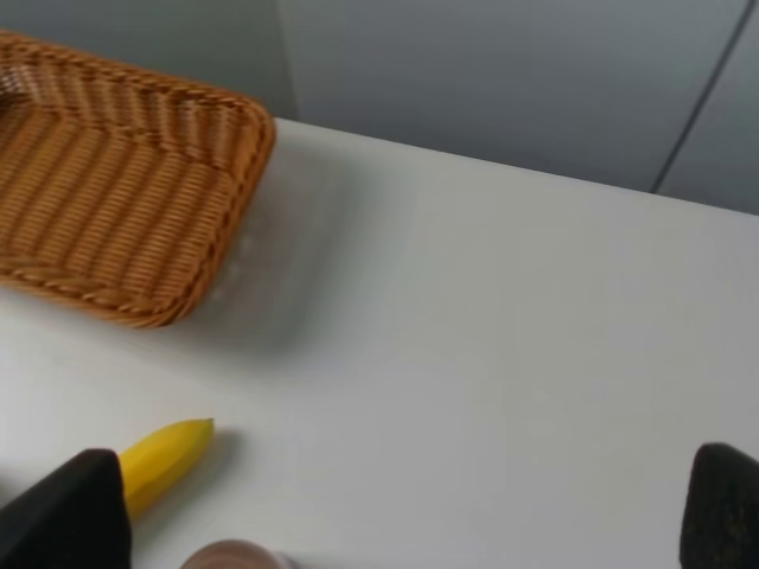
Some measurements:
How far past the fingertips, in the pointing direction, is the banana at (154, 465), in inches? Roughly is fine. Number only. 11
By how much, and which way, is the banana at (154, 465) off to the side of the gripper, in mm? 146 to the left
